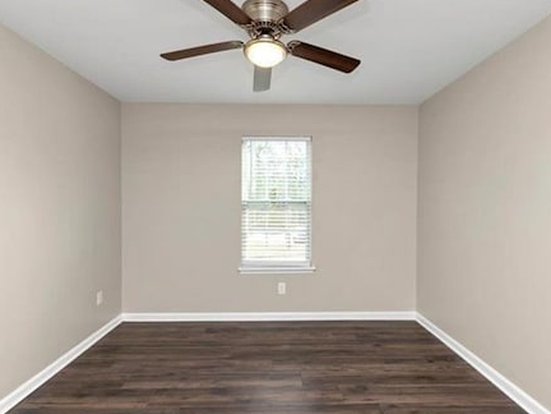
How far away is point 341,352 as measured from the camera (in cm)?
351

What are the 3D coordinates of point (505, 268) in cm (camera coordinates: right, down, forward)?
(158, 43, 273)

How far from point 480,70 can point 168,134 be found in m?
3.08

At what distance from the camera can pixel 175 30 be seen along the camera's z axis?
2554 millimetres

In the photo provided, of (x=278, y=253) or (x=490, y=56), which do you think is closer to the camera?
(x=490, y=56)

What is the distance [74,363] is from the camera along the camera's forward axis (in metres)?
3.40

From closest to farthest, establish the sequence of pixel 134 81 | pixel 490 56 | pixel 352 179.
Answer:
pixel 490 56 < pixel 134 81 < pixel 352 179

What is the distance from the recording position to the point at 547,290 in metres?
2.29

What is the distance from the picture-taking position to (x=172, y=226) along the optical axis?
4500 mm

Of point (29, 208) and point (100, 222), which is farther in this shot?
point (100, 222)

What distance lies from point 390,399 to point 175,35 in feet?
8.90

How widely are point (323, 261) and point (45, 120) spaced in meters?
2.87

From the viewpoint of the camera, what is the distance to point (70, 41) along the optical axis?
2820mm

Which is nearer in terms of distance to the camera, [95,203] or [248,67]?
[248,67]

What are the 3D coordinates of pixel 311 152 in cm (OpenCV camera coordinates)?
(40, -59, 446)

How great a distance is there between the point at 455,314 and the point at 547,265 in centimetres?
135

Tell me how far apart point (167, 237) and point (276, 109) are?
5.92ft

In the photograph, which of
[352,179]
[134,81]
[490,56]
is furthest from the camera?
[352,179]

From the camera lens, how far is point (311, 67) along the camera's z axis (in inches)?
126

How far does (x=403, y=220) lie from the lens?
446cm

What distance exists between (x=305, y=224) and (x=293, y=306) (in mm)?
900

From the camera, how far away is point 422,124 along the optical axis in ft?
14.0

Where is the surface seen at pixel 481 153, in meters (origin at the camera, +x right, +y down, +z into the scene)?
(1.59, -0.41, 3.06)
